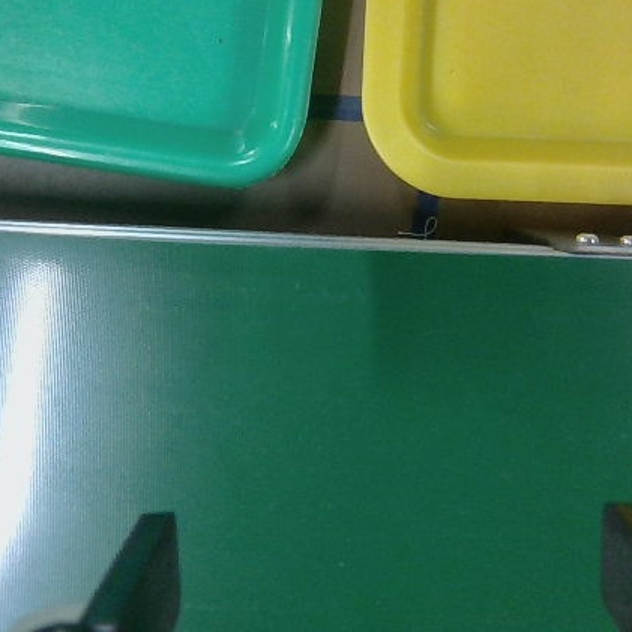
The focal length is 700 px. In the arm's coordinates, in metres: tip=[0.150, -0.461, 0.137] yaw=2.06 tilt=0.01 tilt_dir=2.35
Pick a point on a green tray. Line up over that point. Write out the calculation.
Green tray: pixel (138, 42)
Where the gripper would land: (367, 421)
Gap right in the picture ~ -0.084 m
Gap up in the picture ~ 0.136 m
Picture right, in the arm's axes = (cos(yaw), sin(yaw)) = (cos(2.06), sin(2.06)) = (-0.470, 0.883)
Picture up, in the arm's axes = (-sin(yaw), cos(yaw)) = (-0.883, -0.470)
Move = gap right * picture right + gap up * picture up = -0.084 * (-0.470, 0.883) + 0.136 * (-0.883, -0.470) = (-0.081, -0.138) m
Target = tip + move = (0.150, -0.461) + (-0.081, -0.138) = (0.069, -0.599) m
Length of the move = sqrt((-0.081)**2 + (-0.138)**2) = 0.160 m
Lined up to begin with (within 0.02 m)? 0.160 >= 0.02, so no
